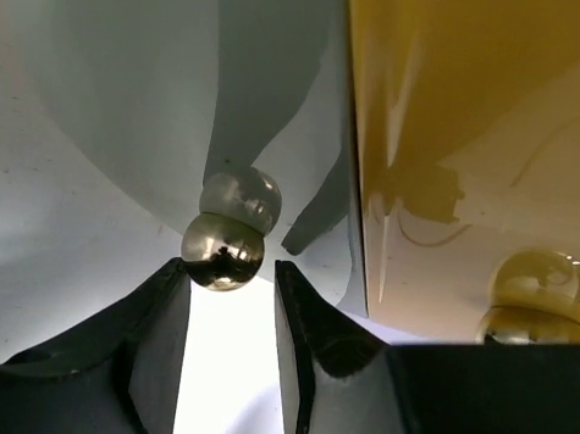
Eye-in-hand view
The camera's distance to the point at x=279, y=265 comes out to 137 millimetres.
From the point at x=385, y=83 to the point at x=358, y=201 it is 39 millimetres.
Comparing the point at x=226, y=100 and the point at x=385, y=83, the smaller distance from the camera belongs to the point at x=385, y=83.
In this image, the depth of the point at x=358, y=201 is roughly 117 millimetres.
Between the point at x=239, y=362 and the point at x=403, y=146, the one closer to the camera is the point at x=403, y=146.
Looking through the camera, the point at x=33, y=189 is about 137 millimetres away.
